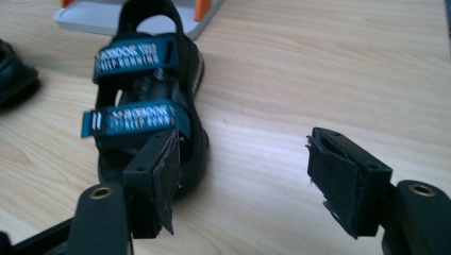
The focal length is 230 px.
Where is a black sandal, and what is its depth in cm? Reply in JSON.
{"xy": [149, 66], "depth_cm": 15.0}
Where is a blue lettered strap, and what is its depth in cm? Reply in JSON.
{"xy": [148, 116], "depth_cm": 14.5}
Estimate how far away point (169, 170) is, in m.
0.08
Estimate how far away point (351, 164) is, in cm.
7.3
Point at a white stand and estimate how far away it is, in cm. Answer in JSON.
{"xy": [89, 16], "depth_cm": 33.9}
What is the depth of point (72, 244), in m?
0.05
